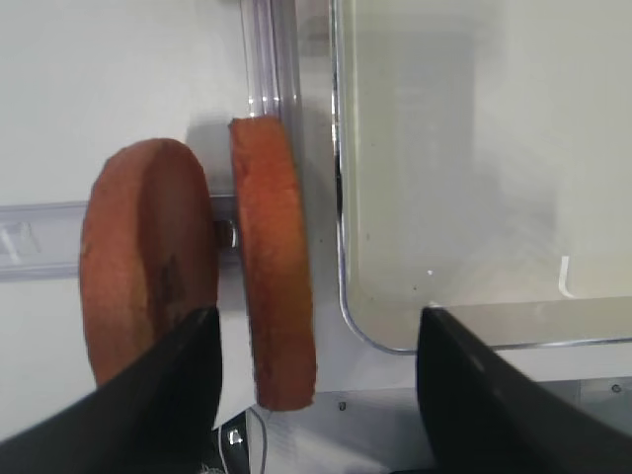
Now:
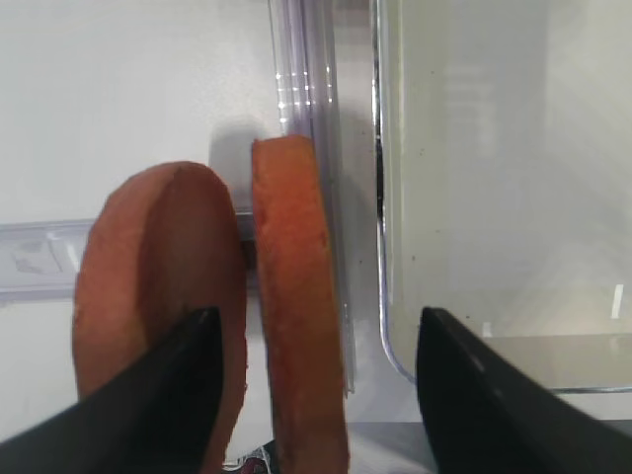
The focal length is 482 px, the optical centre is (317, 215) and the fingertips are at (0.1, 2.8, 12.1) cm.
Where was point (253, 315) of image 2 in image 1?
[224, 289]
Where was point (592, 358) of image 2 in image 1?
[520, 321]
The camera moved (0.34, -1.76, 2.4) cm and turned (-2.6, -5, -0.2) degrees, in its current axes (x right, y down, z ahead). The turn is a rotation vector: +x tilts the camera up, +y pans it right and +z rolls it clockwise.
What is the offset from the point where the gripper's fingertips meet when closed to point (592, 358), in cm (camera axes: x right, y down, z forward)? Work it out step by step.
Same point in image 1: (520, 321)
Lens distortion: small
Without the rotation = (520, 321) rotated by (2.6, 5, 0.2) degrees = (569, 303)
Shift in y = 303 - 358 = -55 px
Pixels from centre = 303 - 215 = 88 px
Depth = (focal length * move down - pixels from centre * move ahead) / shift = (482 * (-1.76) - 88 * 2.4) / (-55) = (-848.32 - 211.2) / (-55) = -1059.52 / (-55) = 19.3 cm
Right of the camera = (x - centre x) * depth / focal length = (592 - 317) * 19.3 / 482 = 11.0 cm
Down from the camera = (y - centre y) * depth / focal length = (358 - 215) * 19.3 / 482 = 5.7 cm
From the fingertips = (right, down, depth) - fingertips = (11.0, 5.7, 19.3) - (0.1, 2.8, 12.1) = (10.9, 2.9, 7.2) cm
Would closing now pinch that exact spot? no
